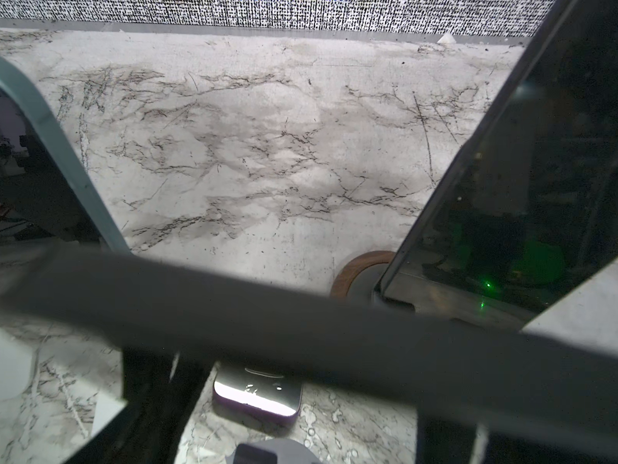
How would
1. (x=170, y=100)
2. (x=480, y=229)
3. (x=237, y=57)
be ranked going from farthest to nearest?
(x=237, y=57), (x=170, y=100), (x=480, y=229)

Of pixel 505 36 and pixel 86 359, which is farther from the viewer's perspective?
pixel 505 36

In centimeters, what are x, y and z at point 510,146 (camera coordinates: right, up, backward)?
(6.9, 2.7, -9.3)

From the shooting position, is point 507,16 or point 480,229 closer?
point 480,229

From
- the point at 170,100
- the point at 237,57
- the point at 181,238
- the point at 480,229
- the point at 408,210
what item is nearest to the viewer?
the point at 480,229

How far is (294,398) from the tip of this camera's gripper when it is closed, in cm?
11.0

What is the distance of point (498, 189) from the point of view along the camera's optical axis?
103 mm

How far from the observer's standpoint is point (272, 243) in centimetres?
22.9

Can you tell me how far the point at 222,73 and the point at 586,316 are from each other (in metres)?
0.406

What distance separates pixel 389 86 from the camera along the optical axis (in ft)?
0.982

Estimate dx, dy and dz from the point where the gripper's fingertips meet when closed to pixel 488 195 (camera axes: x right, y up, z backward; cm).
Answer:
(7.6, 6.1, -1.0)

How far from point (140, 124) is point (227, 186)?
12.2cm

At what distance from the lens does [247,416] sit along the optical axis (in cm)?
18.2

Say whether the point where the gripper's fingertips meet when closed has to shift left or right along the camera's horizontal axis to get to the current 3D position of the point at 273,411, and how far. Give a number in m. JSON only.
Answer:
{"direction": "left", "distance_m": 0.019}

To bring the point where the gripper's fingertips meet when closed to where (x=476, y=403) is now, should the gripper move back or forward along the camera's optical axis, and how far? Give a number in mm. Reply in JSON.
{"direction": "back", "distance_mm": 42}

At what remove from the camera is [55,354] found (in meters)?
0.184

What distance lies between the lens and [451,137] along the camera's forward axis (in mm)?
280

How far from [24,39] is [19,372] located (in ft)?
1.218

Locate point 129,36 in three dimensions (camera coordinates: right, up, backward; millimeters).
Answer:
(-228, 230, -305)

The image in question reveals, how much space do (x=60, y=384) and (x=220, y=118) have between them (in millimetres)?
251

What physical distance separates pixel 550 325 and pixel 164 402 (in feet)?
0.906

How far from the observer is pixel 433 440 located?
0.275 ft

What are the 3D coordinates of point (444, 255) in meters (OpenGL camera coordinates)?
(0.064, -0.010, -0.128)

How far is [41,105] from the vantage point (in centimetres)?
6.0

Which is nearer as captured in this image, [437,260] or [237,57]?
[437,260]

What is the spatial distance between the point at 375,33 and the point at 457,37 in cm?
10.3

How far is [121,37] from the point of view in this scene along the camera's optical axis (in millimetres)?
304
